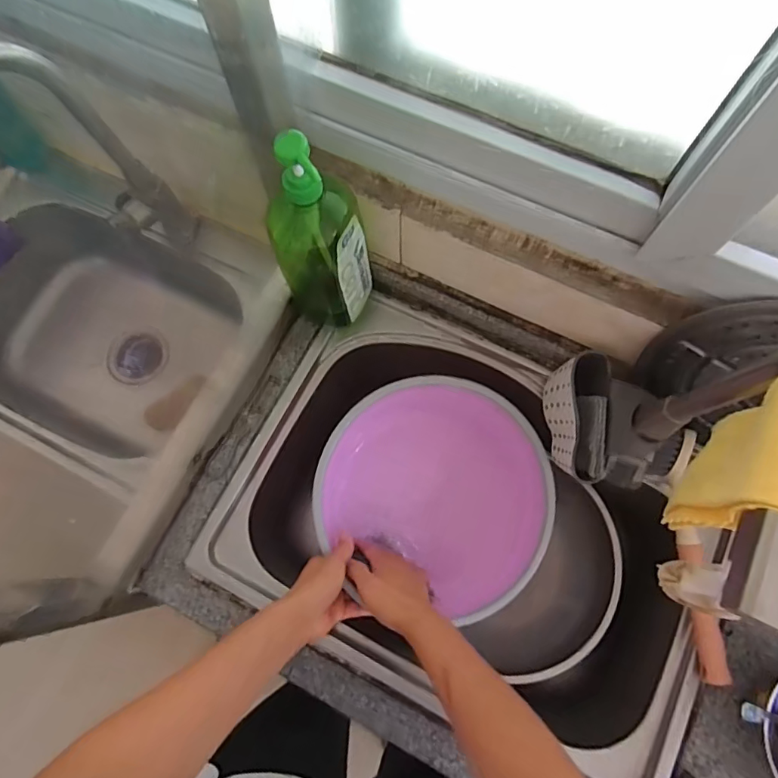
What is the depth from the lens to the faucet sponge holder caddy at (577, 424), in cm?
60.8
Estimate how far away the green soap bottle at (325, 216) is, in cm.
56.3
